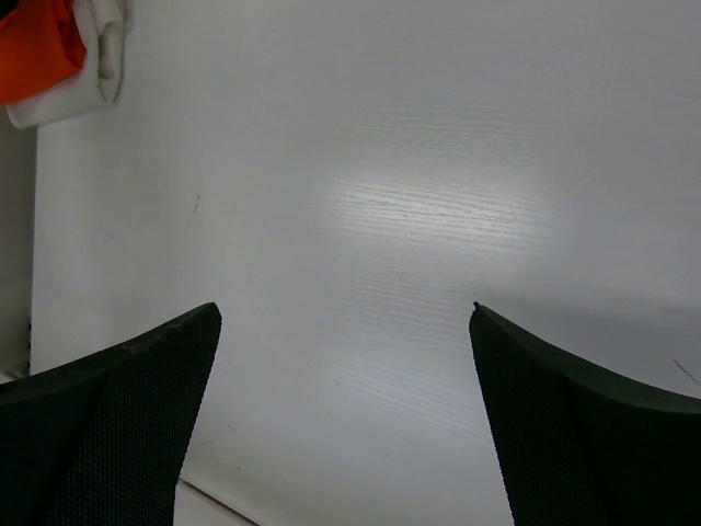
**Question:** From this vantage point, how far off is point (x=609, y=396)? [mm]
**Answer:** Approximately 74 millimeters.

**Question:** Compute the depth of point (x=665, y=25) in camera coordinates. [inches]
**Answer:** Approximately 9.6 inches.

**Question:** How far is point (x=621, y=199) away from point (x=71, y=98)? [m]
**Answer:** It comes to 0.554 meters.

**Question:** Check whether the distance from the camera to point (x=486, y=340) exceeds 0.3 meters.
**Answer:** Nope.

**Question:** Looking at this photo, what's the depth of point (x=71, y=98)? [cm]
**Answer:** That's 48.1 centimeters.

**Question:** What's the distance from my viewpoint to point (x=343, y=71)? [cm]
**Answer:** Close to 34.5 centimeters.

